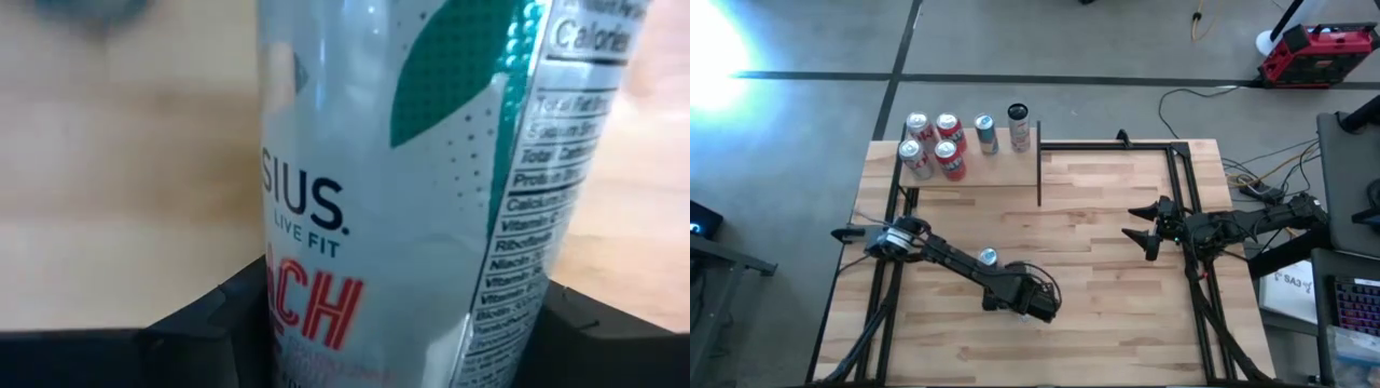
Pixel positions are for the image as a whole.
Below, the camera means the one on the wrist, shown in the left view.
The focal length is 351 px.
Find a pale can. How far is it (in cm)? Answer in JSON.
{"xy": [410, 194], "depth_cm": 4.3}
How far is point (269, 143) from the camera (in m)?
0.049
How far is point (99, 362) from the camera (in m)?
0.035
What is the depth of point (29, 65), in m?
0.104
